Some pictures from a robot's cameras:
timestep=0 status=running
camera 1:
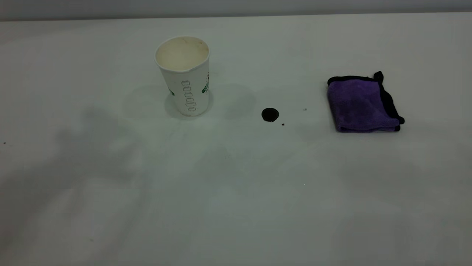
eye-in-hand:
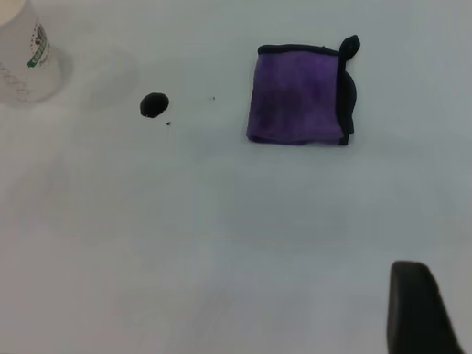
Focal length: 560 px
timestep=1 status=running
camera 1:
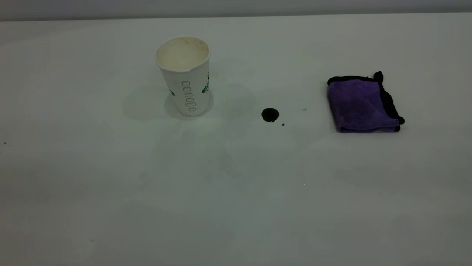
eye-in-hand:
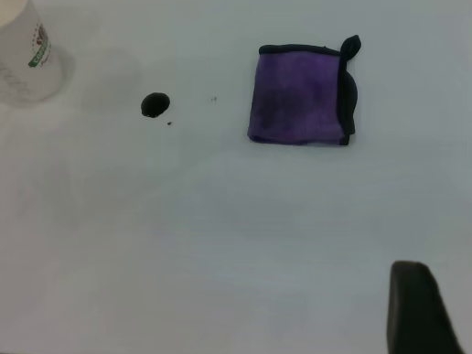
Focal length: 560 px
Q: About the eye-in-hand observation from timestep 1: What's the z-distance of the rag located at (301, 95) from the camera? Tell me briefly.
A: Maybe 586 millimeters.
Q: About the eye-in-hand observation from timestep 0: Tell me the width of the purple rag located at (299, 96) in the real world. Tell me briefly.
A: It's about 111 millimeters across.
